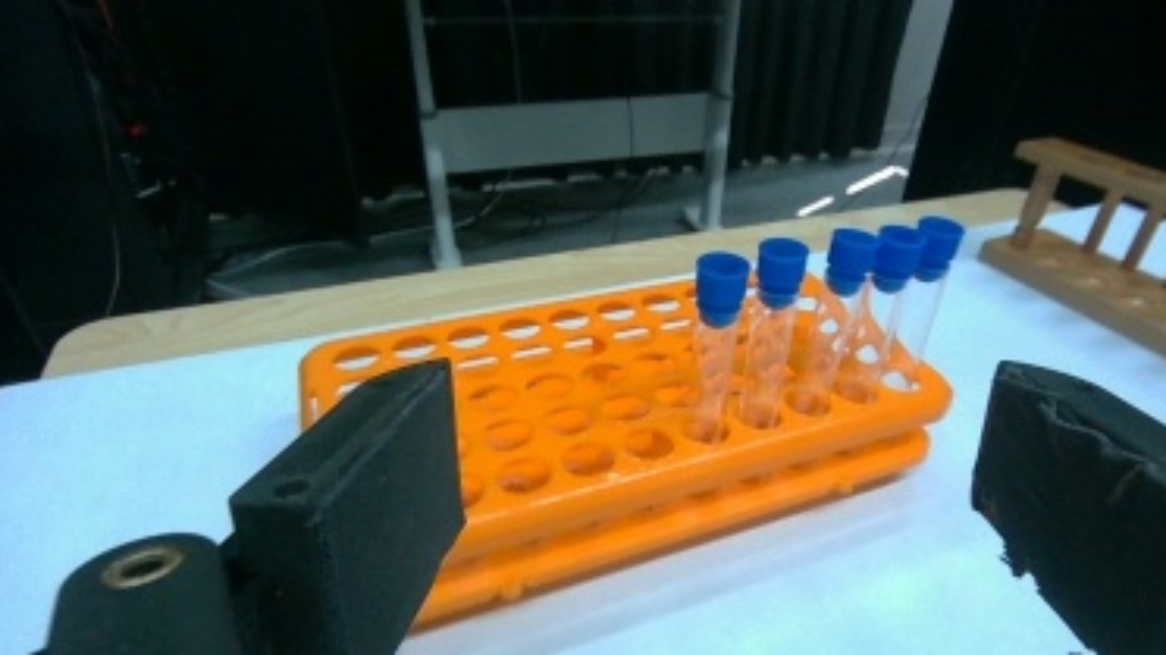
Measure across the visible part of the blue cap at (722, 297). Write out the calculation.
Actual span ≈ 2.5 cm
Edges: (722, 252), (722, 327)
Span in pixels = 327 − 252 = 75 px
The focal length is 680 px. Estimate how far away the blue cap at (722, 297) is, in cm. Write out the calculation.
Distance from the camera = focal length × actual span / span in pixels = 680 × 2.5 / 75 = 22.7 cm
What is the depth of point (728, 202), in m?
2.24
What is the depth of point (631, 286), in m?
0.48
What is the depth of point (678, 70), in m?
2.15
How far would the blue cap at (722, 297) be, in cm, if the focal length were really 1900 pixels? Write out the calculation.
Distance from the camera = focal length × actual span / span in pixels = 1900 × 2.5 / 75 = 63.3 cm
